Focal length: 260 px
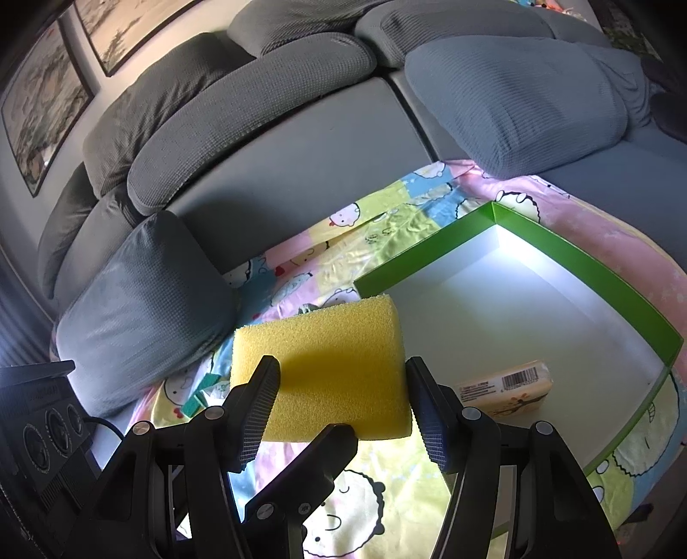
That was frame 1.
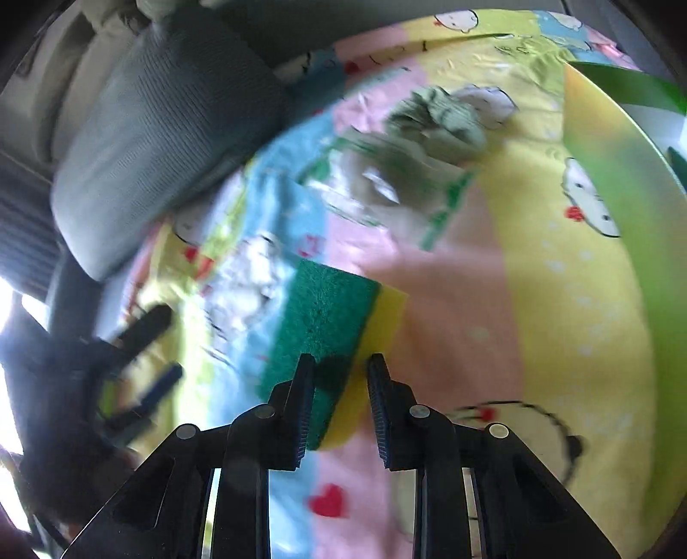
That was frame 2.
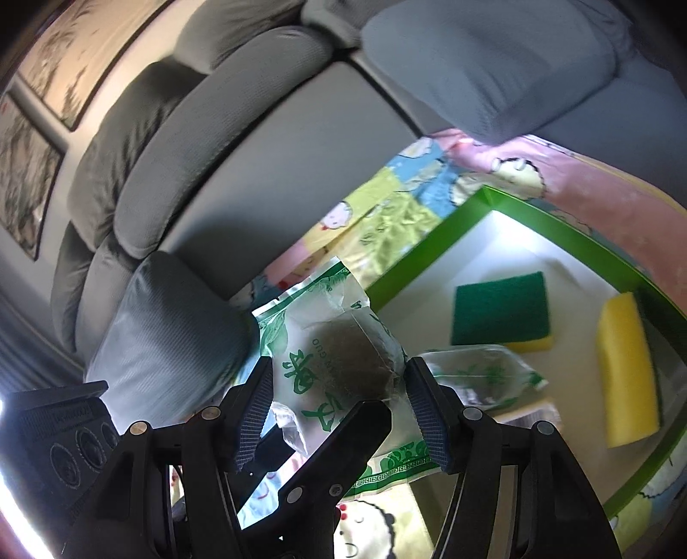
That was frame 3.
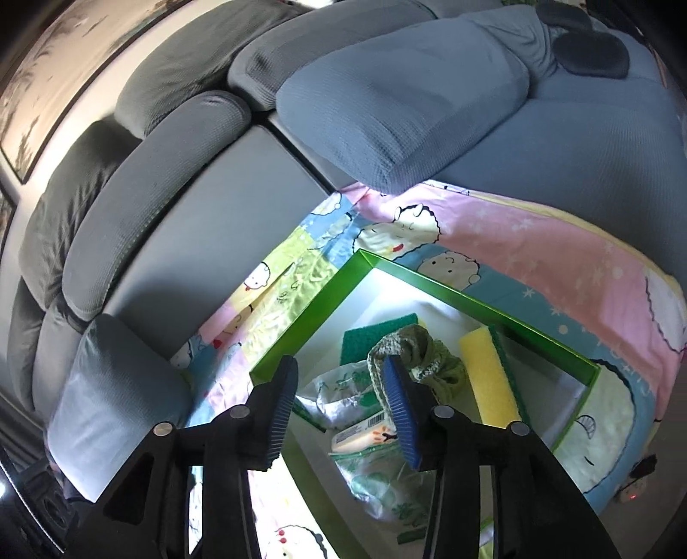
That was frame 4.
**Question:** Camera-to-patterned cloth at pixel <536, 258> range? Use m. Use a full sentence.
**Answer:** Looking through the camera, the patterned cloth at pixel <536, 258> is about 0.238 m away.

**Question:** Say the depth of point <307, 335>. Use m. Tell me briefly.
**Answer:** Point <307, 335> sits 0.306 m from the camera.

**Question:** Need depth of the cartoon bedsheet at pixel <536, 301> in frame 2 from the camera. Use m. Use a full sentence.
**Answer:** The camera's distance to the cartoon bedsheet at pixel <536, 301> in frame 2 comes out to 0.112 m.

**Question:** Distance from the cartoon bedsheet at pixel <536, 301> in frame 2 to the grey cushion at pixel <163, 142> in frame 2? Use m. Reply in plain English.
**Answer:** Straight-line distance, the grey cushion at pixel <163, 142> in frame 2 to the cartoon bedsheet at pixel <536, 301> in frame 2: 0.425 m.

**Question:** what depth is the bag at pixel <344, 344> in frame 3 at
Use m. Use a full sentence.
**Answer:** From where the picture was taken, the bag at pixel <344, 344> in frame 3 is about 0.110 m away.

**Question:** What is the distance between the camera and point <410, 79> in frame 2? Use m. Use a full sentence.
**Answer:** The estimated depth of point <410, 79> in frame 2 from the camera is 0.228 m.

